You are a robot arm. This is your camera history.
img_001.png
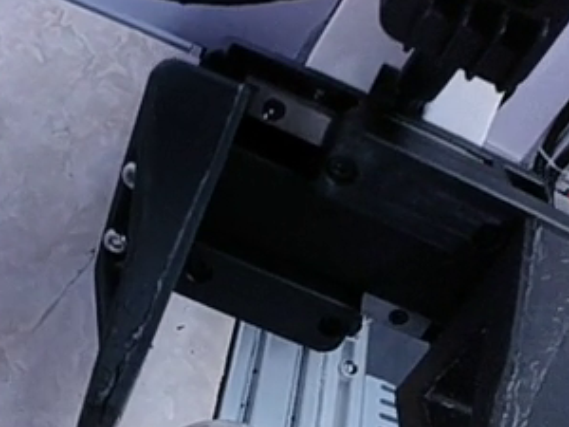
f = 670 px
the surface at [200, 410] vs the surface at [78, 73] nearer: the surface at [200, 410]
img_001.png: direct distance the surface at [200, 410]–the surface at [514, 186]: 9.8 inches
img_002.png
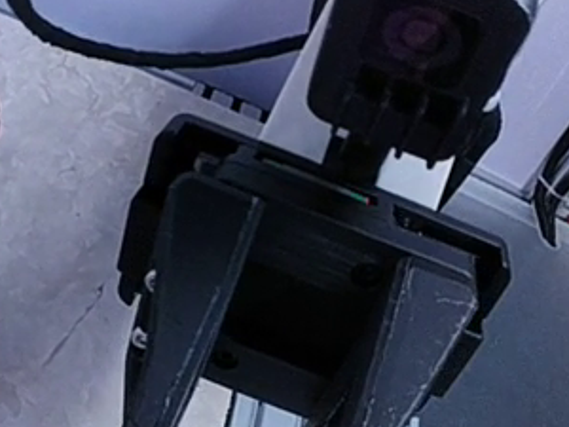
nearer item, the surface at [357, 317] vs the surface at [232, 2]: the surface at [357, 317]
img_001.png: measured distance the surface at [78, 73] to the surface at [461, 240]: 16.0 inches
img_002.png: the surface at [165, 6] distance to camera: 24.8 inches
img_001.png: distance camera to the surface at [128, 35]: 21.8 inches
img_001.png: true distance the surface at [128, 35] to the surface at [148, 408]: 13.3 inches
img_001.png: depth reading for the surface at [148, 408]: 13.7 inches
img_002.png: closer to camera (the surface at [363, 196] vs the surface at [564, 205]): the surface at [363, 196]
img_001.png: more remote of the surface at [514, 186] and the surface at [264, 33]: the surface at [264, 33]
